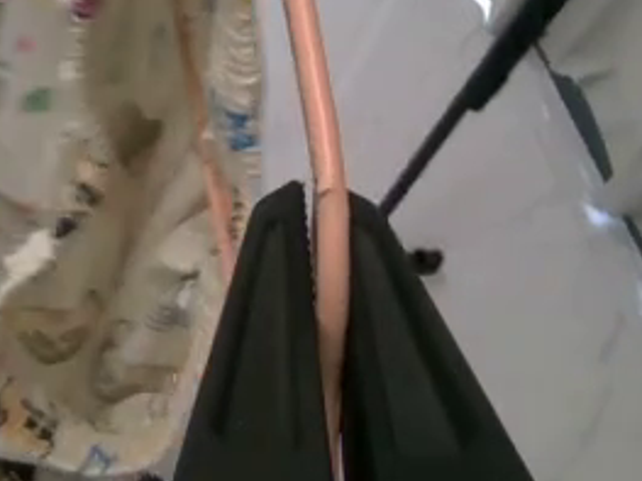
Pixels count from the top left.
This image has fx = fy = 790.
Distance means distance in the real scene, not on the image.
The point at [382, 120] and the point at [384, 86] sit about 0.10 m from each other.
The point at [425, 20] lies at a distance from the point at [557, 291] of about 0.73 m.
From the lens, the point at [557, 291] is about 1.58 m away.
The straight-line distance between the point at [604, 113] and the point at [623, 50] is 0.14 m.
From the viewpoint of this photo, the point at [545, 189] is 1.73 m away.
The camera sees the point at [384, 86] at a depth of 1.72 m.
